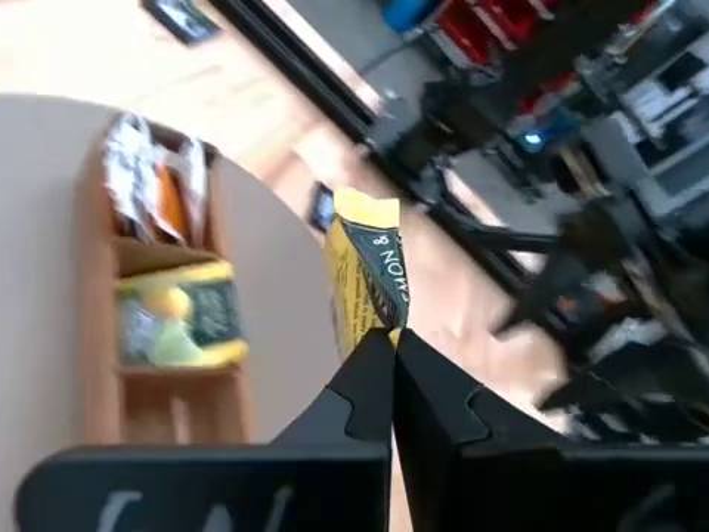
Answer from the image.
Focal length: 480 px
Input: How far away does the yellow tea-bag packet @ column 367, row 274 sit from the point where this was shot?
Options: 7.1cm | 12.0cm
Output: 12.0cm
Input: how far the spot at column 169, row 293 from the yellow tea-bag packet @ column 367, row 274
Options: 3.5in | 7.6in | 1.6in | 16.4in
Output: 7.6in
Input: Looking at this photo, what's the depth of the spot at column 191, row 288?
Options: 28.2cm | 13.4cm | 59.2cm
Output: 28.2cm
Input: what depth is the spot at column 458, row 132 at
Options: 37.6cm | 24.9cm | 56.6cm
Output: 56.6cm
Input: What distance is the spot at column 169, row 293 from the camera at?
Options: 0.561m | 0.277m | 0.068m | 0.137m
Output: 0.277m
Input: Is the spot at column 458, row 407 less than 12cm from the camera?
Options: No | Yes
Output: Yes
